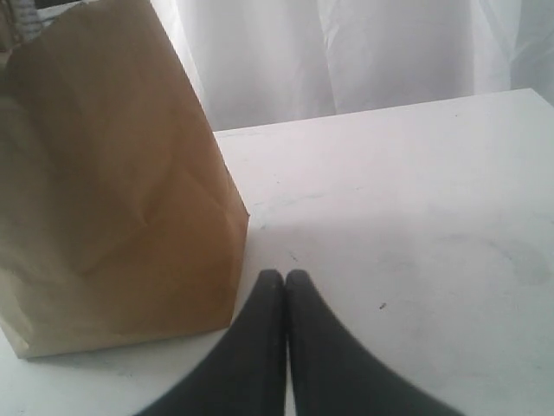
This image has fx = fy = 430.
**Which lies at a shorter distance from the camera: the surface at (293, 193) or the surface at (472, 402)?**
the surface at (472, 402)

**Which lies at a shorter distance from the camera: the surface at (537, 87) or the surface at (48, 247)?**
the surface at (48, 247)

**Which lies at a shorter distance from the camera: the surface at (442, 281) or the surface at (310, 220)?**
the surface at (442, 281)

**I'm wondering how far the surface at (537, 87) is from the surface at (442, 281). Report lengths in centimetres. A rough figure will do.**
52 cm

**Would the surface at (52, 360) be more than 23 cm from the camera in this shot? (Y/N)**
Y

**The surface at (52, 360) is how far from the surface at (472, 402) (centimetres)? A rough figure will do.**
33 cm

